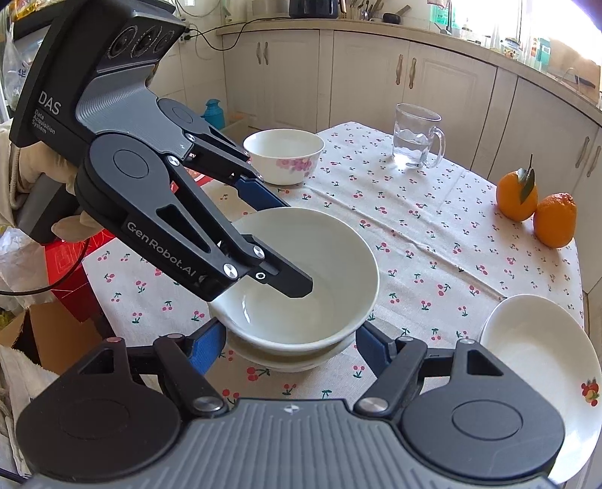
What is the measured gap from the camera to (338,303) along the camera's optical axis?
6.55 inches

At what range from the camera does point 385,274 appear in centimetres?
27.2

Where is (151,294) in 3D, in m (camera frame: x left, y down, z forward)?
(0.139, 0.036, 0.251)

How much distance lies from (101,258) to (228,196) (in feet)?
0.613

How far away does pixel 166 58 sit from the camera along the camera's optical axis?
1.212m

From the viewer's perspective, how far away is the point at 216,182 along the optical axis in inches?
15.39

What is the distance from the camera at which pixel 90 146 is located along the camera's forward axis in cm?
8.3

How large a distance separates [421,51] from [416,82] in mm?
147

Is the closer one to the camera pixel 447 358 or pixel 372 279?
pixel 447 358

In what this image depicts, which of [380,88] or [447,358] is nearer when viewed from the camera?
[447,358]

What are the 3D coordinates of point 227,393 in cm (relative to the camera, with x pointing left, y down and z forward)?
(4.8, 10.2, 19.0)

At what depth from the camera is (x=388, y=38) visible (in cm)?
84.6

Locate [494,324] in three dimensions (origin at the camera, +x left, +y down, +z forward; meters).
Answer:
(-0.171, 0.056, 0.187)

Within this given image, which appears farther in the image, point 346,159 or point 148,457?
point 346,159

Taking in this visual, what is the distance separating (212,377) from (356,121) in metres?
1.328

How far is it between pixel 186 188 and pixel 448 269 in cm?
27.6

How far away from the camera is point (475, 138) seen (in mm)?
878

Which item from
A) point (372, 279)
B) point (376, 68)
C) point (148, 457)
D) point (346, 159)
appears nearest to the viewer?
point (148, 457)

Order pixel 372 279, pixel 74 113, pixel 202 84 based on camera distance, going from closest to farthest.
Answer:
pixel 74 113
pixel 372 279
pixel 202 84

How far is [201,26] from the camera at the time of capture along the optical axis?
1197 millimetres

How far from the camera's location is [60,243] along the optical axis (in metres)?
0.341

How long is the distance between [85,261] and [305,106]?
1.406 m

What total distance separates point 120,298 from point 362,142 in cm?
47.6
